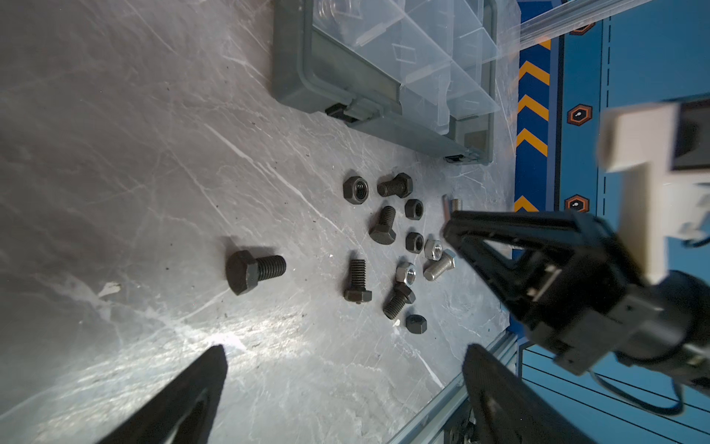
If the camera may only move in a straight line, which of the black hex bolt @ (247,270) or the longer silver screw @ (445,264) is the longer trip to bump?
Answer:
the longer silver screw
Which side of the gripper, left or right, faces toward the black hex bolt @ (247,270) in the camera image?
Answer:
left
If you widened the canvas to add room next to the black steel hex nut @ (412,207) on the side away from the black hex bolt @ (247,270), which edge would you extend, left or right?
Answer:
right
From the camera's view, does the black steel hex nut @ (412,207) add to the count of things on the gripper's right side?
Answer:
yes
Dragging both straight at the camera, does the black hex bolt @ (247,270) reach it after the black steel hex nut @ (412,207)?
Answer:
no
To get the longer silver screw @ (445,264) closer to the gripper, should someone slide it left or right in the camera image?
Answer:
left
